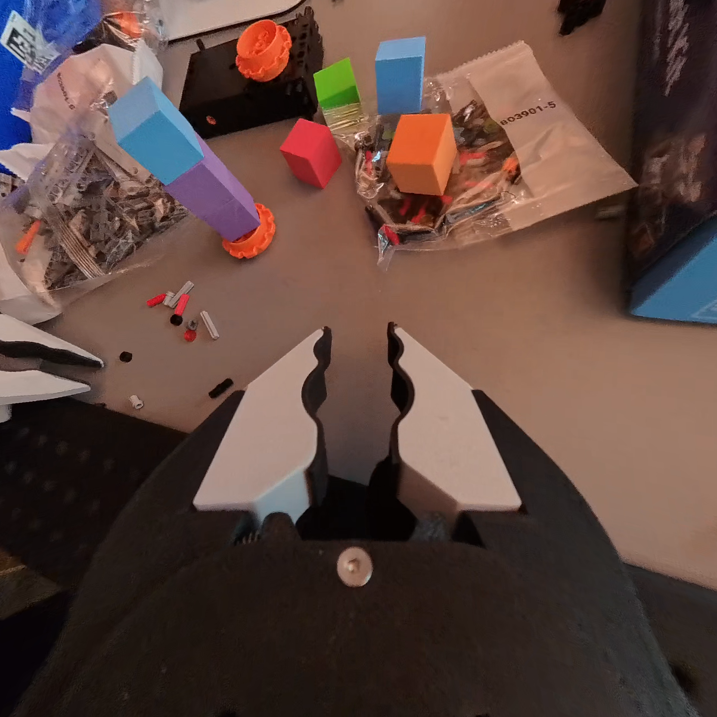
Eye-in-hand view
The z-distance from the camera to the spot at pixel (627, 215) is 14.5 centimetres.
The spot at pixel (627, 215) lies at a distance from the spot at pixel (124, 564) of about 22.1 centimetres.
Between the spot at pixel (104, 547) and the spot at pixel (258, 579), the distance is 3.2 centimetres.
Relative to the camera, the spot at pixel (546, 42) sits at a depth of 18.1 centimetres.
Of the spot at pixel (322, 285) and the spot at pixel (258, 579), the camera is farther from the spot at pixel (322, 285).
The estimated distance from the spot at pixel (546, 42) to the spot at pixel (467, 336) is 18.8 centimetres.
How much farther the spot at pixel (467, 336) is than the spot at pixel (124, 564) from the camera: 10.6 centimetres.
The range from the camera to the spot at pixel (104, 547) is 5.6 centimetres.
